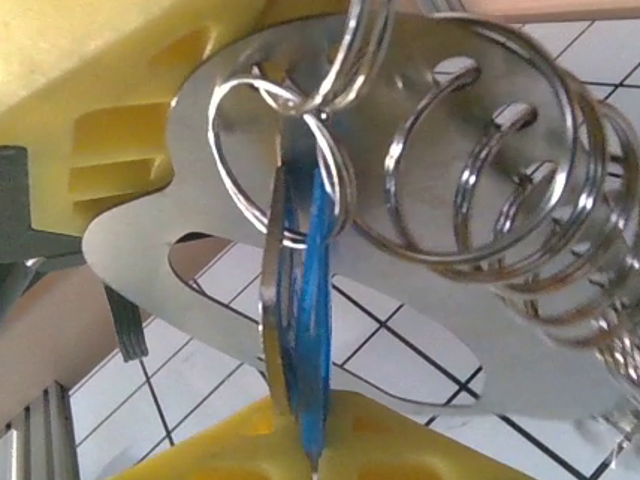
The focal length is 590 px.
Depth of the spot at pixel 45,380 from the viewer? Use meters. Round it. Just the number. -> 0.73
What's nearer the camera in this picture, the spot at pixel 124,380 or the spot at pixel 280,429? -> spot at pixel 280,429
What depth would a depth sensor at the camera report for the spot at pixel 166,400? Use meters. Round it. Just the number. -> 0.58
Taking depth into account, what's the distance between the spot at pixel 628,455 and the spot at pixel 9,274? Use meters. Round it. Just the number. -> 0.30
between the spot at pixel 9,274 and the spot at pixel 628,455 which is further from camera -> spot at pixel 628,455
